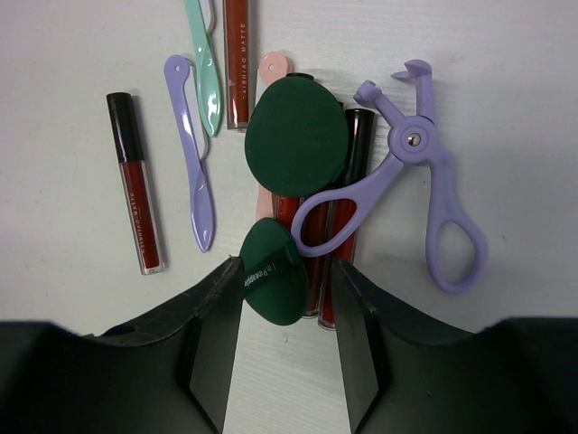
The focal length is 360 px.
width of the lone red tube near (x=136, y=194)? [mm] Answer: It's about 13 mm across.
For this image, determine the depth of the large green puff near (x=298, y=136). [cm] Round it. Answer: It's roughly 15 cm from the lens.
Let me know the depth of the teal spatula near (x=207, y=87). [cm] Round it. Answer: I'd say 18 cm.
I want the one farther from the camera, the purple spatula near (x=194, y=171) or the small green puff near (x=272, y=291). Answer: The purple spatula lies farther out.
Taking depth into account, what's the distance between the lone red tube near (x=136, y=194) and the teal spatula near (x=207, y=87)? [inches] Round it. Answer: It comes to 3 in.
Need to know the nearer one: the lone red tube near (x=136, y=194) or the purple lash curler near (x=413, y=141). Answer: It looks like the purple lash curler is nearer.
